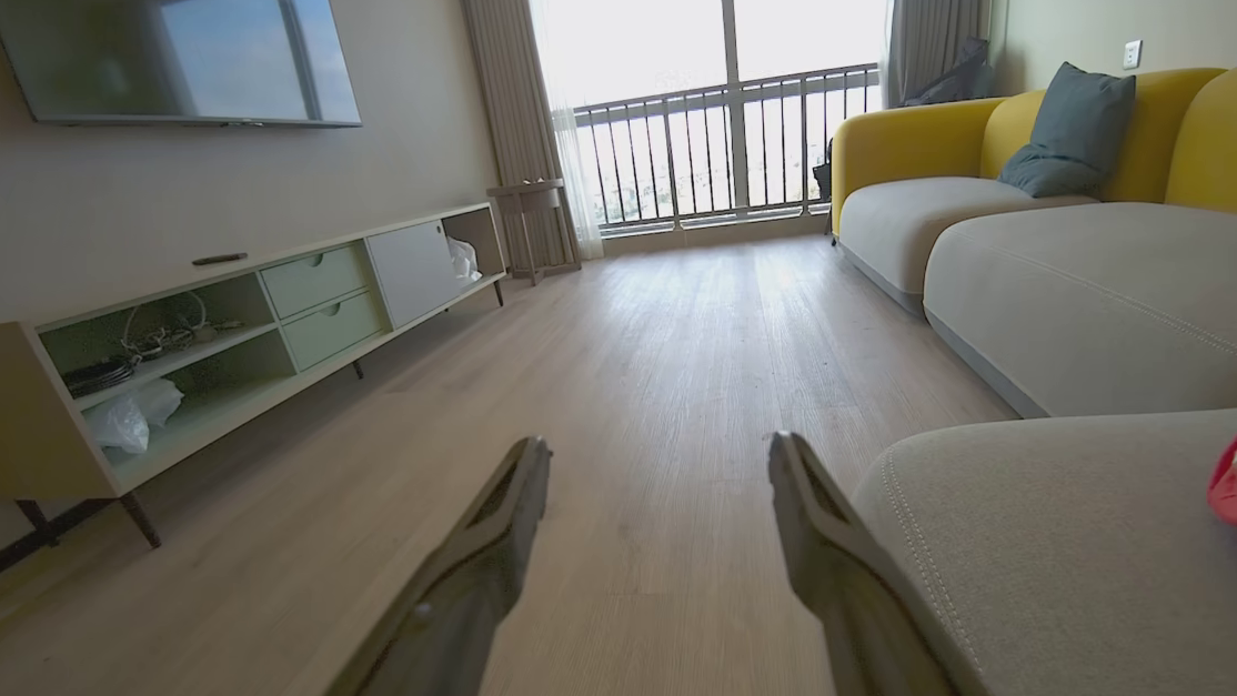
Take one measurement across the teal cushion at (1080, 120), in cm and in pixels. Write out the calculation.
Physical size ≈ 32.2 cm
Edge pixels: (1045, 196), (1102, 75)
Size in the image = √((1102 - 1045)² + (196 - 75)²) = 134 px
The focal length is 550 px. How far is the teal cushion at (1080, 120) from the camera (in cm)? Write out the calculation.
Depth = focal length × physical size / size in the image = 550 × 32.2 / 134 = 132.2 cm
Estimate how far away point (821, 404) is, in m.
1.26
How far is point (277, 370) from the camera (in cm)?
140.4
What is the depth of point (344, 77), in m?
1.97
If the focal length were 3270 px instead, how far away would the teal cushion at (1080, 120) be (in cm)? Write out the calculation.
Depth = focal length × physical size / size in the image = 3270 × 32.2 / 134 = 785.8 cm
